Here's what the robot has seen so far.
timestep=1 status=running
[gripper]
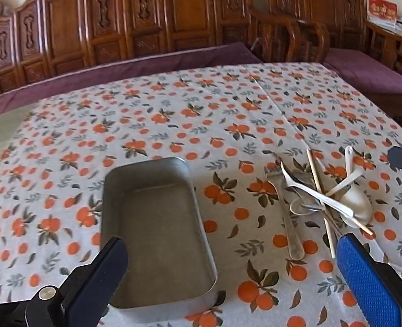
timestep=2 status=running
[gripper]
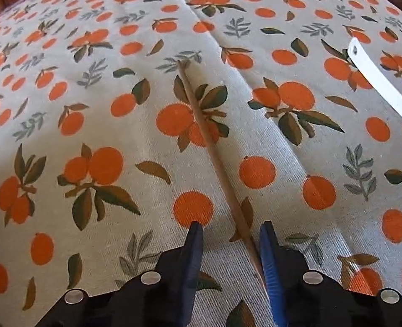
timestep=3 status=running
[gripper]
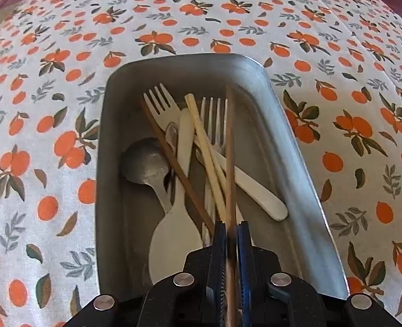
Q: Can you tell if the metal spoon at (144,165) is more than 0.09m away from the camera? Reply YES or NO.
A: YES
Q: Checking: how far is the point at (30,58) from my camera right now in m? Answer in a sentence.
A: It's 0.292m away.
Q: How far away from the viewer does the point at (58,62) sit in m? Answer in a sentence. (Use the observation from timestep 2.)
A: I'd say 0.222m.
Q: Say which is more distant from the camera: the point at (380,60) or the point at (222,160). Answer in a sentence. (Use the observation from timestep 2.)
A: It would be the point at (380,60).
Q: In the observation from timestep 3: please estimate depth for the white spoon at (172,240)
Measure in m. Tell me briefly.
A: Estimated at 0.151m.
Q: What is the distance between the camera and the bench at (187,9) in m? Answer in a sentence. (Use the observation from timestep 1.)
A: The camera is 1.211m from the bench at (187,9).
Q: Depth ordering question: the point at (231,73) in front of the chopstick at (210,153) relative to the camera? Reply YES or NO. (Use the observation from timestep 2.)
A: NO
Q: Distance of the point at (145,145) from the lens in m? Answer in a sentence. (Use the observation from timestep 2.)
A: I'd estimate 0.160m.
